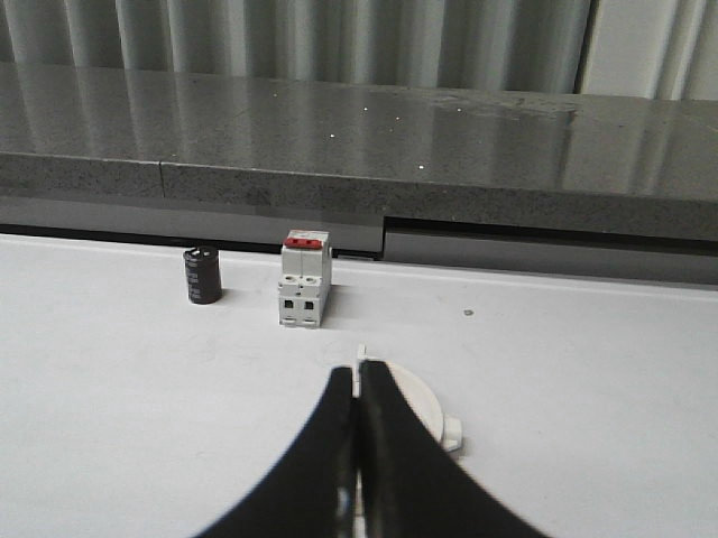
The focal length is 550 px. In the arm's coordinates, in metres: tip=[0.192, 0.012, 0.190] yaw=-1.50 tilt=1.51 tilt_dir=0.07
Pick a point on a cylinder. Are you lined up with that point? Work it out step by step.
Cylinder: pixel (202, 276)
Spot straight below the gripper: below the picture
Error right in the picture ≈ -0.142 m
Error up in the picture ≈ 0.354 m
Picture right, in the arm's axes = (cos(yaw), sin(yaw)) = (cos(-1.50), sin(-1.50)) = (0.071, -0.997)
Picture up, in the arm's axes = (-sin(yaw), cos(yaw)) = (0.997, 0.071)
Move = error right * picture right + error up * picture up = -0.142 * (0.071, -0.997) + 0.354 * (0.997, 0.071) = (0.343, 0.167) m
New position = tip + move = (0.192, 0.012) + (0.343, 0.167) = (0.535, 0.179) m
Length of the move = sqrt(0.343^2 + 0.167^2) = 0.381 m
Lined up (within 0.02 m)? 0.381 >= 0.02, so no
